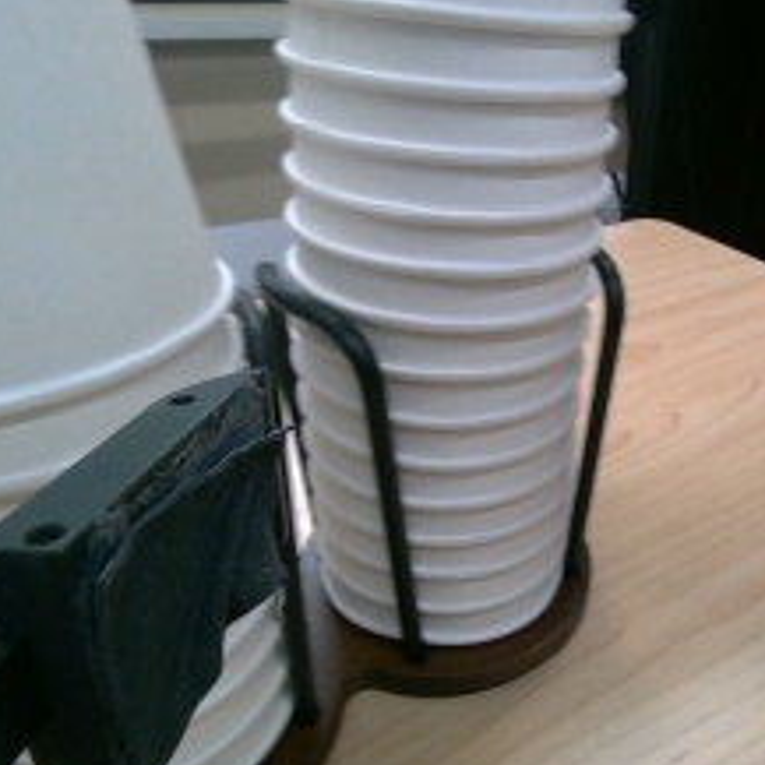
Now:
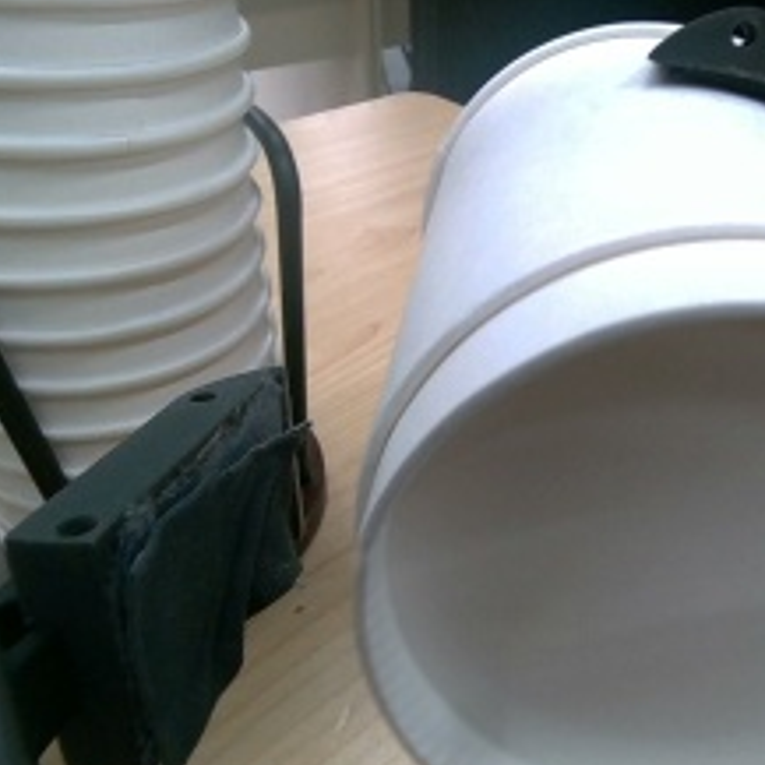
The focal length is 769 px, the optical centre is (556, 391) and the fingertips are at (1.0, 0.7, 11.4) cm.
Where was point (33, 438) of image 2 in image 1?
[394, 505]
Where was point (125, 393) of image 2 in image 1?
[470, 473]
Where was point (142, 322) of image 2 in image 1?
[497, 415]
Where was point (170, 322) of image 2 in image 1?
[517, 416]
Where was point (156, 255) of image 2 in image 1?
[520, 360]
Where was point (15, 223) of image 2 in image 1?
[430, 328]
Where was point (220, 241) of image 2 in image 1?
[564, 352]
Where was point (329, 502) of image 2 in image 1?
[594, 593]
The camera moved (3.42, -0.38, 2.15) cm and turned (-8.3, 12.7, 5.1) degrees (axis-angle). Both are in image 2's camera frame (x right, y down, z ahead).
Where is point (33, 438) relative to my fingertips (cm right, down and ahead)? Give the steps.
Match in image 1: (394, 505)
Lens distortion: small
Without the rotation = (394, 505) rotated by (8.3, -12.7, -5.1) degrees = (214, 419)
Disparity in x = 214 - 33 = 181 px
Pixels from centre = 214 - 556 = -342 px
Depth = (focal length * move right - pixels from centre * move ahead) / disparity = (769 * 3.42 - (-342) * 2.15) / 181 = (2629.98 - (-735.3)) / 181 = 3365.28 / 181 = 18.6 cm
Right of the camera ~ -12.8 cm
Down from the camera ~ 1.2 cm
Offset = (right, down, depth) - fingertips = (-12.8, 1.2, 18.6) - (1.0, 0.7, 11.4) = (-13.8, 0.5, 7.2) cm
Between the fingers? no
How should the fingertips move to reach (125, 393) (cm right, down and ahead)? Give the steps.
Match in image 1: (470, 473)
Lens distortion: small
Without the rotation = (470, 473) rotated by (8.3, -12.7, -5.1) degrees = (294, 378)
Disparity in x = 294 - 125 = 169 px
Pixels from centre = 294 - 556 = -262 px
Depth = (focal length * move right - pixels from centre * move ahead) / disparity = (769 * 3.42 - (-262) * 2.15) / 169 = (2629.98 - (-563.3)) / 169 = 3193.28 / 169 = 18.9 cm
Right of the camera = (x - centre x) * depth / focal length = (125 - 556) * 18.9 / 769 = -10.6 cm
Down from the camera = (y - centre y) * depth / focal length = (393 - 391) * 18.9 / 769 = 0.0 cm
Offset = (right, down, depth) - fingertips = (-10.6, 0.0, 18.9) - (1.0, 0.7, 11.4) = (-11.6, -0.7, 7.5) cm
Between the fingers? no
